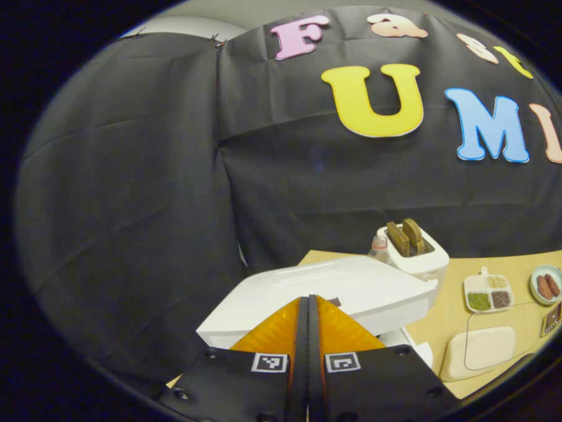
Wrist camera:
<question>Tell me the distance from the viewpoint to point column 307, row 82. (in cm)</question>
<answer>62 centimetres</answer>
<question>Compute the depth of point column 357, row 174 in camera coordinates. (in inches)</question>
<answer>26 inches</answer>
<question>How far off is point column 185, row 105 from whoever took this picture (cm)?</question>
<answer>71 centimetres</answer>
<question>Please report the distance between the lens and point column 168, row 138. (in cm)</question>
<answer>67 centimetres</answer>
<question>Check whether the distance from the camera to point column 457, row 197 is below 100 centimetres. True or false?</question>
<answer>true</answer>
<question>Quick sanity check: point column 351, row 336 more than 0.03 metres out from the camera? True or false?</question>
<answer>true</answer>
